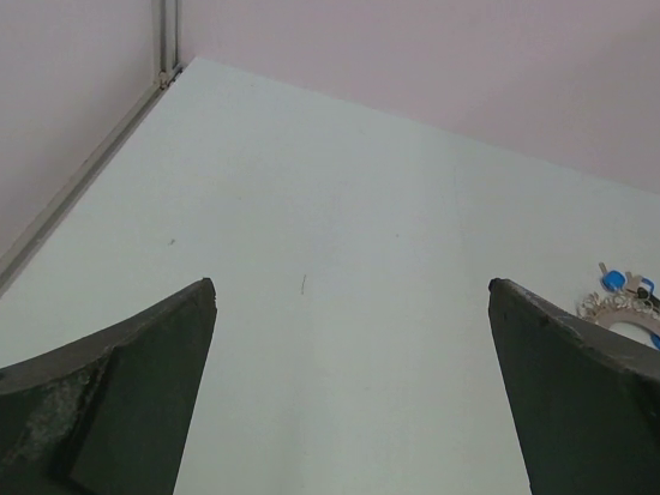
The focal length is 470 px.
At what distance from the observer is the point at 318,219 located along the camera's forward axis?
55.5 centimetres

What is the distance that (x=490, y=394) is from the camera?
1.472 feet

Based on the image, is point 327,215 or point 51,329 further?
point 327,215

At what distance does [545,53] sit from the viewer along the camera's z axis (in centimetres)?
63.6

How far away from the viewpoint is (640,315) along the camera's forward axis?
1.864 ft

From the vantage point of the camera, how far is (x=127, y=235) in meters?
0.477

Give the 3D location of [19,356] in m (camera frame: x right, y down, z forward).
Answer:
(-0.240, 0.085, 0.376)

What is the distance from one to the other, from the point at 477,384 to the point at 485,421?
0.121ft

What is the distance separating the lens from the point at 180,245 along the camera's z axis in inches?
19.04

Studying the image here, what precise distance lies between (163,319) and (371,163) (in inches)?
22.03

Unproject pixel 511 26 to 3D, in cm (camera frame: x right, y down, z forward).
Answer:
(24.9, -30.2, 61.9)

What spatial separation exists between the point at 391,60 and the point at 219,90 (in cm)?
25.5

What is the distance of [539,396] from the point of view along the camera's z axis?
0.109m

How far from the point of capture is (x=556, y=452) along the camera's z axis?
100 millimetres

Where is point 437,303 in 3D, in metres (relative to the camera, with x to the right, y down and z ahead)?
(0.118, 0.062, 0.511)

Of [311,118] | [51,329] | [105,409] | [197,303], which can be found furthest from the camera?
[311,118]

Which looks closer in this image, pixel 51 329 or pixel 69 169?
pixel 51 329

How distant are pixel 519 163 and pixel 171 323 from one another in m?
0.723

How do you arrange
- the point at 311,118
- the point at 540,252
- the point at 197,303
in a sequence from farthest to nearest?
the point at 311,118
the point at 540,252
the point at 197,303

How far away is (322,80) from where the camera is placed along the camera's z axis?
0.716 m

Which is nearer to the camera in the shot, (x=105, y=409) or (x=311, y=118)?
(x=105, y=409)

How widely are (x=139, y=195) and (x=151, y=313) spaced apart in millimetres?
433

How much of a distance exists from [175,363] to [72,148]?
51.0 cm
